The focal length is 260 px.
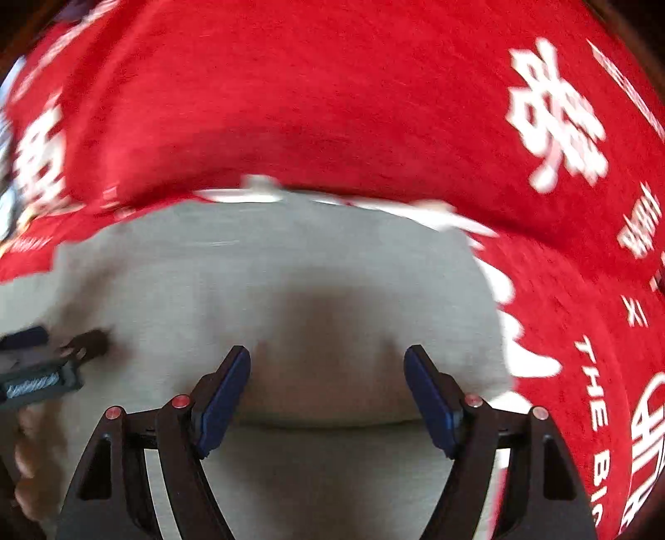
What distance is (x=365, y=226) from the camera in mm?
228

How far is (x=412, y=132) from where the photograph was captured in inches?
7.26

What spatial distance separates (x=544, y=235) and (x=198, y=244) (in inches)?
16.96

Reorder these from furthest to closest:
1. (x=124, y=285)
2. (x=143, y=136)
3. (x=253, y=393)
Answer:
(x=143, y=136)
(x=124, y=285)
(x=253, y=393)

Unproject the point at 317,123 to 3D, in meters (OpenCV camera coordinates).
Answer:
(-0.007, -0.135, 0.188)

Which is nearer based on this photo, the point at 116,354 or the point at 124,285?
the point at 116,354

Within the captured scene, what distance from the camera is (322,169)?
0.739 feet

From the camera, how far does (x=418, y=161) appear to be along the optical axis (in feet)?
0.662

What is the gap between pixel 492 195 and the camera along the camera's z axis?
220 millimetres

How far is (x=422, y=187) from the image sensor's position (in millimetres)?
227

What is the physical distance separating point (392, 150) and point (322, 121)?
6.6 centimetres

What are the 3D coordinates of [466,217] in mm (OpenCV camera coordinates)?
(172, -80, 274)

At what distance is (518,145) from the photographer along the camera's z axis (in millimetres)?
173

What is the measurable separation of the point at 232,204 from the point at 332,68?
18.0 cm

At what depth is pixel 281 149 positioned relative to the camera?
0.210 m

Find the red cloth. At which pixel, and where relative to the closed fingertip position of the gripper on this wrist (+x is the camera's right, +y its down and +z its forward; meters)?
[333,104], offset (0.004, -0.186, 0.048)

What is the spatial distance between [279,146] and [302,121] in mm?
34

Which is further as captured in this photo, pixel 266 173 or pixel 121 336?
pixel 266 173
